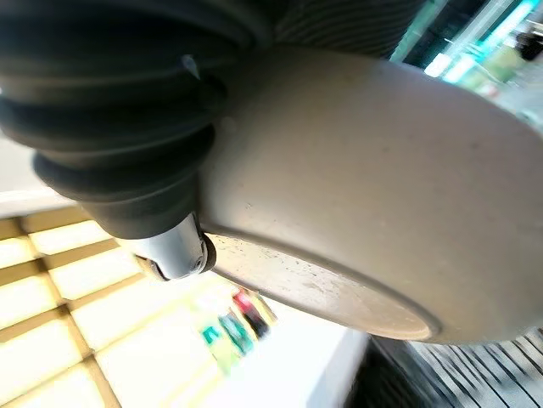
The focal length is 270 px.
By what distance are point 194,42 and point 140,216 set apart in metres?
0.056

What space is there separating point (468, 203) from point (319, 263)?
0.053 metres

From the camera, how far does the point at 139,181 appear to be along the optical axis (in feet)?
0.243

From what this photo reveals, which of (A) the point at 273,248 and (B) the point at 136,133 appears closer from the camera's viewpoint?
(B) the point at 136,133

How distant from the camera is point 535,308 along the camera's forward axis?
10.4cm

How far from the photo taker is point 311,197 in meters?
0.101

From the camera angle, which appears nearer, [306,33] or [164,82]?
[164,82]

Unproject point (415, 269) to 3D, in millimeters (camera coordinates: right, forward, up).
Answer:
(60, 104, -20)

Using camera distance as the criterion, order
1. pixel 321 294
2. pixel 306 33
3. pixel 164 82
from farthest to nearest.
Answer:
pixel 321 294, pixel 306 33, pixel 164 82

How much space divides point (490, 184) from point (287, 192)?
0.061 metres

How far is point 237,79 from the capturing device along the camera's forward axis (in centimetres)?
7.5

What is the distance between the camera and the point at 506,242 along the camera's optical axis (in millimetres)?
90

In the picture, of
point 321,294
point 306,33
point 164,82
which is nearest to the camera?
point 164,82

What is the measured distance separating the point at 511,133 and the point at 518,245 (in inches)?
1.47

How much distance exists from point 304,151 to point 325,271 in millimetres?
103

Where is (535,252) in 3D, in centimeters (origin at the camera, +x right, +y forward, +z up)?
(7.8, 7.4, -1.0)

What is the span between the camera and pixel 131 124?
0.198 ft

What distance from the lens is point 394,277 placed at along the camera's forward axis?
0.108m

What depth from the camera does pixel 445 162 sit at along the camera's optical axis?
3.25 inches

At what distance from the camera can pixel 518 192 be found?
2.74 inches

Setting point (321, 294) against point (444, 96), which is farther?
point (321, 294)

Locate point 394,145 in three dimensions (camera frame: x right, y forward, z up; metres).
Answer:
(0.041, 0.082, 0.022)

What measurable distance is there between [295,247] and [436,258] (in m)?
0.054
